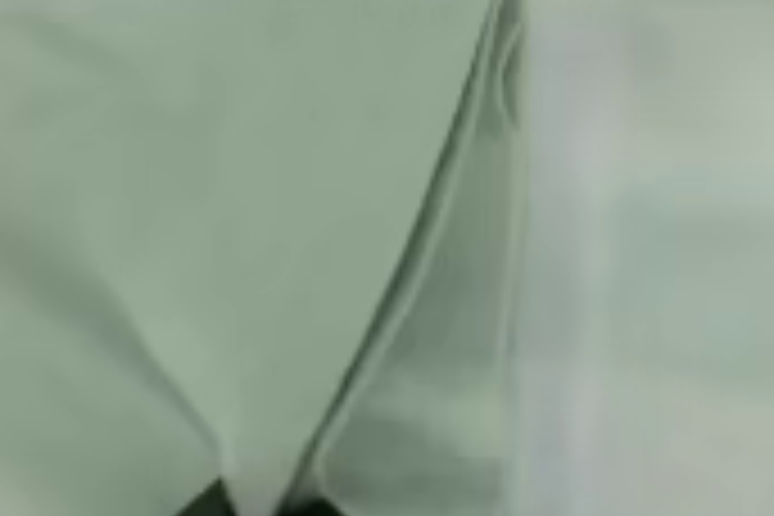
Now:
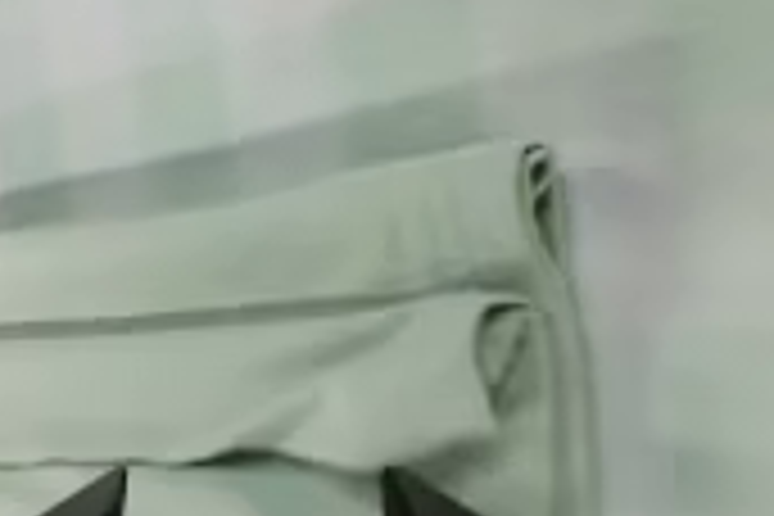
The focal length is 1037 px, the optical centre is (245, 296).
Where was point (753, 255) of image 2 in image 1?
[688, 151]
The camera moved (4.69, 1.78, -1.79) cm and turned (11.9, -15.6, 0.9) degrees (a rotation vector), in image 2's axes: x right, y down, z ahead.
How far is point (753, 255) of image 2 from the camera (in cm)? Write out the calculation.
Match in image 1: (688, 151)
Lens distortion: small
Corrected for the turn = (688, 151) rotated by (-11.9, 15.6, -0.9) degrees = (1070, 352)
Parallax in x = 1070 - 753 = 317 px
Pixels from centre = 1070 - 245 = 825 px
Depth = (focal length * move right - pixels from centre * move ahead) / parallax = (1037 * 4.69 - 825 * (-1.79)) / 317 = (4863.53 - (-1476.75)) / 317 = 6340.28 / 317 = 20.0 cm
